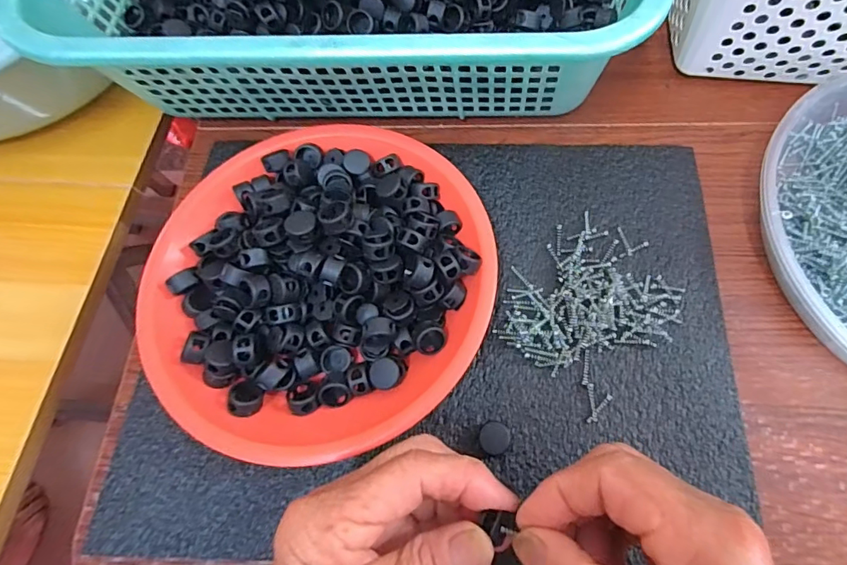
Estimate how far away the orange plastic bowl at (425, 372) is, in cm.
27.1
